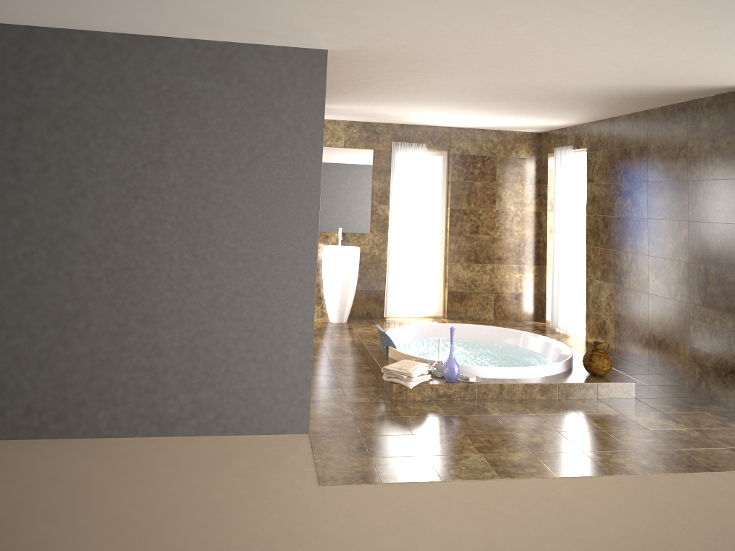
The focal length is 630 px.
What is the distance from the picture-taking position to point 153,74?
386 centimetres

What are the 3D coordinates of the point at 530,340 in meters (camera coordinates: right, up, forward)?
(1.63, -0.63, 6.59)

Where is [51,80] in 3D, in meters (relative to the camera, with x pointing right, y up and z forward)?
(-1.99, 1.20, 3.77)

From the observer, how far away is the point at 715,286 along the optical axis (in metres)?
5.32

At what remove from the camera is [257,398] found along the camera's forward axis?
4238 millimetres

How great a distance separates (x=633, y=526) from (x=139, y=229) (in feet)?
10.3

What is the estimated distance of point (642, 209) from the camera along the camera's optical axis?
621 centimetres

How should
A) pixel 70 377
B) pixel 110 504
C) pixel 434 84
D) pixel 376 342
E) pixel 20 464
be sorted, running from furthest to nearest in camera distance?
pixel 376 342
pixel 434 84
pixel 70 377
pixel 20 464
pixel 110 504

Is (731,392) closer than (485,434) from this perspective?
No

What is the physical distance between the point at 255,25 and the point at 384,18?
31.4 inches

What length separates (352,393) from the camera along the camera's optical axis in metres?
5.19

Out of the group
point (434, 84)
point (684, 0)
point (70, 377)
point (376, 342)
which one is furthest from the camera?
point (376, 342)

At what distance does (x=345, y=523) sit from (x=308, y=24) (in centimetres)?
257

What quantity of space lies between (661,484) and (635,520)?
0.52 m

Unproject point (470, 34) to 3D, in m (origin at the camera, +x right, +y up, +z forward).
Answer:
(0.61, 1.40, 3.49)

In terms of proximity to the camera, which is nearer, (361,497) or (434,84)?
(361,497)

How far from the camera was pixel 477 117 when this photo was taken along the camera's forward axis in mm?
7050

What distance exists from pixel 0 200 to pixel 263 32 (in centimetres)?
190

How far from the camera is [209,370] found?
4162 millimetres

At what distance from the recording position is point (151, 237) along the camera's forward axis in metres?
3.99

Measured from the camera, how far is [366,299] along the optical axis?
8.21m

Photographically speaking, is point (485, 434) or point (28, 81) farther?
point (485, 434)

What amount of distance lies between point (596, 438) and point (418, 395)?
1.29 meters
